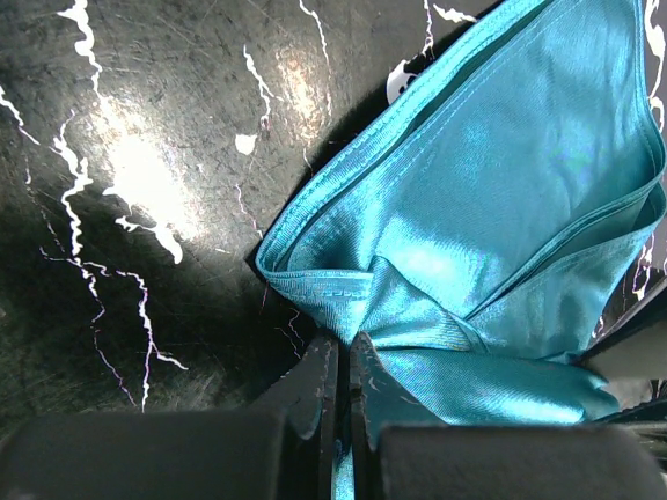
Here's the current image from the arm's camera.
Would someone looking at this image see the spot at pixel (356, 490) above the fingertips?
no
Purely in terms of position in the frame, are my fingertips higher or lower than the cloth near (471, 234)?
lower
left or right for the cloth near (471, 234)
right
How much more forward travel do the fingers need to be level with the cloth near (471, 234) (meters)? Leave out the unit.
0.054
